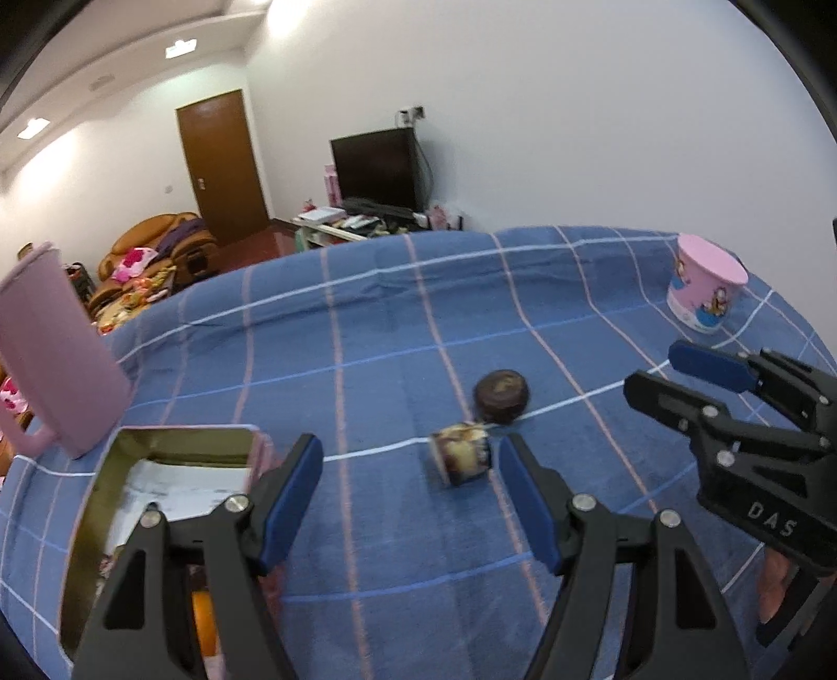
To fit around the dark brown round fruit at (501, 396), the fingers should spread 40 mm.
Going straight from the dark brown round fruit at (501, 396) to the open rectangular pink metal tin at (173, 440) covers 232 mm.
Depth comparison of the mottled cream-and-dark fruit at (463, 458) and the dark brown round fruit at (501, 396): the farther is the dark brown round fruit.
